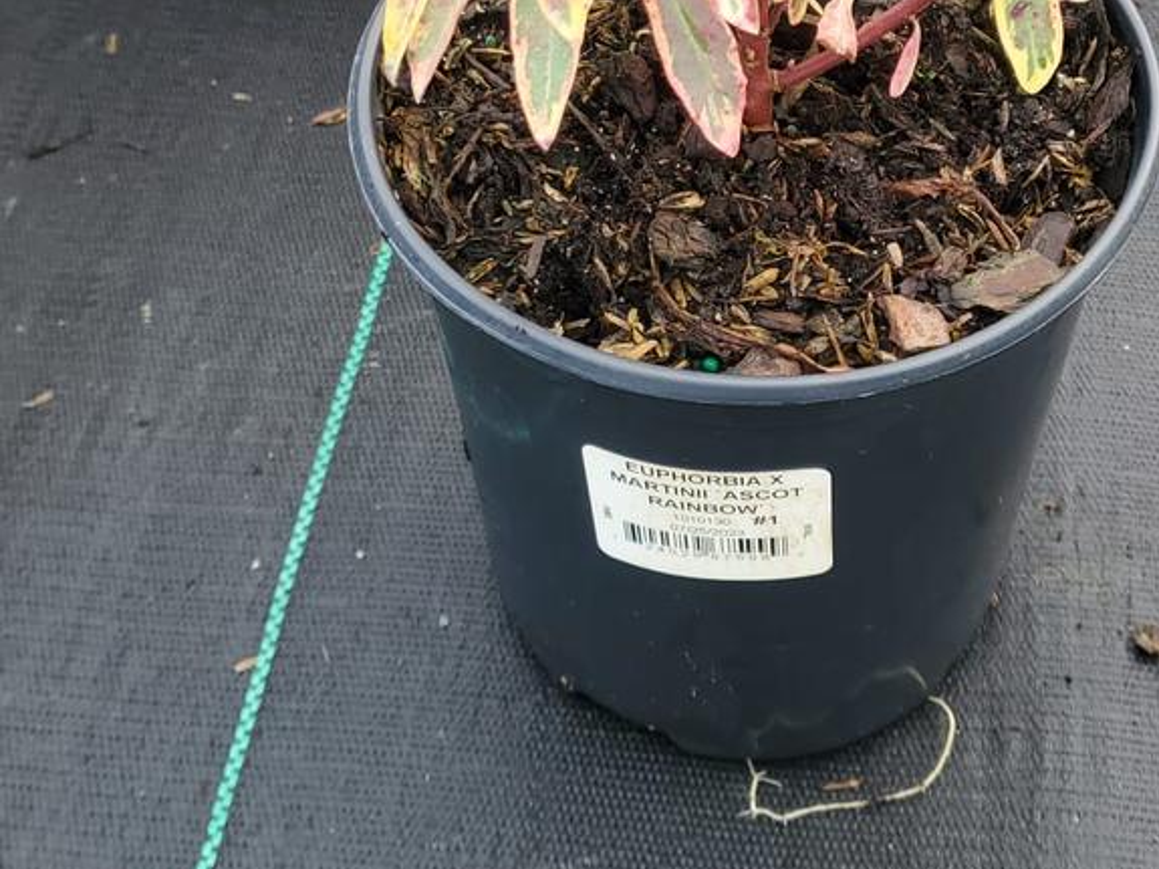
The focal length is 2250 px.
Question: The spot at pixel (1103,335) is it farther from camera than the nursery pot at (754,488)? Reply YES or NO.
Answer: YES.

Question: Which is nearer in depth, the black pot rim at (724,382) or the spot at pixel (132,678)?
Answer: The black pot rim at (724,382).

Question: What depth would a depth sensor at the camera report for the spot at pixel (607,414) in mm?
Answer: Approx. 469 mm.

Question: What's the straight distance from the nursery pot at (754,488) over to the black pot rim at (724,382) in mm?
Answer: Approx. 42 mm.

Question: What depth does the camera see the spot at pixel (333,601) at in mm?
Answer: Approx. 608 mm.

